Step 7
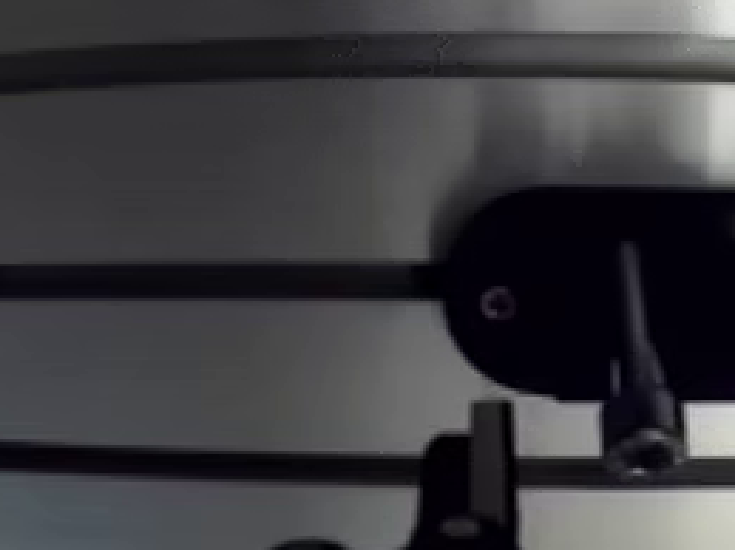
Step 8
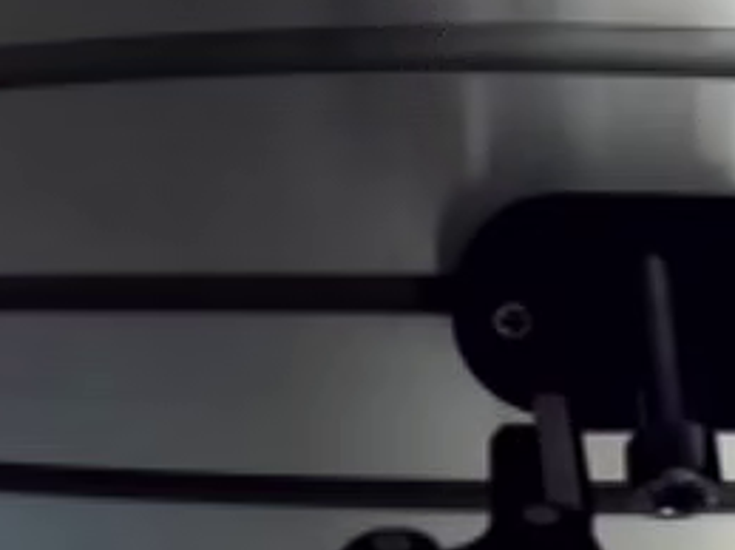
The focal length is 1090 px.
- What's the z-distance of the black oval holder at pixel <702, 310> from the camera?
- about 7.6 inches
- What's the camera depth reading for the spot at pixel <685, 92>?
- about 7.6 inches
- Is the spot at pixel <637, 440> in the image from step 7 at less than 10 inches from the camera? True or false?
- true
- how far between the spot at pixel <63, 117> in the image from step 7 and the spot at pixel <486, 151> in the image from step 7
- about 3.6 inches
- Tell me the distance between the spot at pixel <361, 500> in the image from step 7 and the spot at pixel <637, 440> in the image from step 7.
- about 3.9 inches
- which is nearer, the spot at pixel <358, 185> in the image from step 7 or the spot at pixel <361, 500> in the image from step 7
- the spot at pixel <358, 185> in the image from step 7
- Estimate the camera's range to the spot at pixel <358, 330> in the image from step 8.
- about 8.8 inches
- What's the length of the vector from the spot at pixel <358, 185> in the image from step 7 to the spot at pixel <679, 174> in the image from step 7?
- about 2.6 inches
